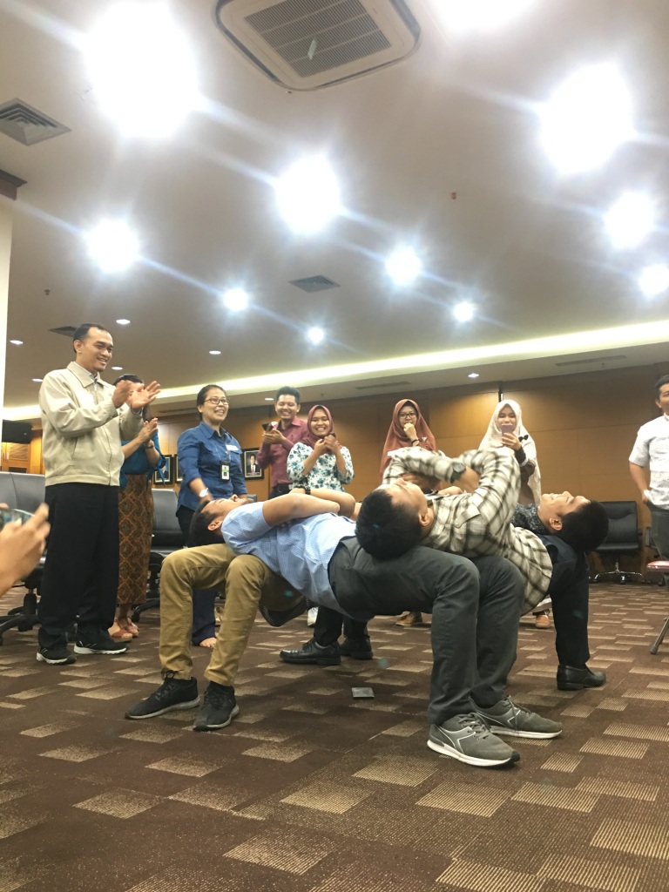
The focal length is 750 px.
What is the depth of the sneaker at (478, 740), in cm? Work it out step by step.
Edge pixels: (430, 725), (518, 759)
Real span across the view ≈ 25.3 cm
Span in the image = √((518 − 430)² + (759 − 725)²) = 94 px
Distance from the camera = focal length × real span / span in the image = 750 × 25.3 / 94 = 201.9 cm
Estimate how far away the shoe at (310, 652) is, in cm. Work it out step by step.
Edge pixels: (280, 652), (340, 655)
Real span across the view ≈ 28.2 cm
Span in the image = √((340 − 280)² + (655 − 652)²) = 60 px
Distance from the camera = focal length × real span / span in the image = 750 × 28.2 / 60 = 352.5 cm
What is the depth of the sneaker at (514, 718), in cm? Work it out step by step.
Edge pixels: (476, 709), (561, 732)
Real span across the view ≈ 27.5 cm
Span in the image = √((561 − 476)² + (732 − 709)²) = 88 px
Distance from the camera = focal length × real span / span in the image = 750 × 27.5 / 88 = 234.4 cm
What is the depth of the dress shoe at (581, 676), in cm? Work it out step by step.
Edge pixels: (556, 678), (606, 679)
Real span across the view ≈ 19.5 cm
Span in the image = √((606 − 556)² + (679 − 678)²) = 50 px
Distance from the camera = focal length × real span / span in the image = 750 × 19.5 / 50 = 292.5 cm
